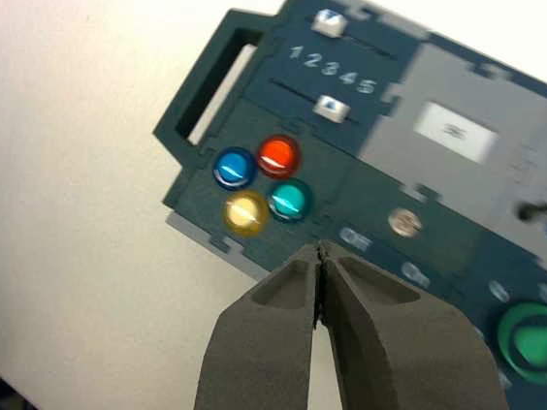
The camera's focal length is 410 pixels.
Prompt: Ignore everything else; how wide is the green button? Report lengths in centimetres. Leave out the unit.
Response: 2.7

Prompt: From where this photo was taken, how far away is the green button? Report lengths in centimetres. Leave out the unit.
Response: 27.9

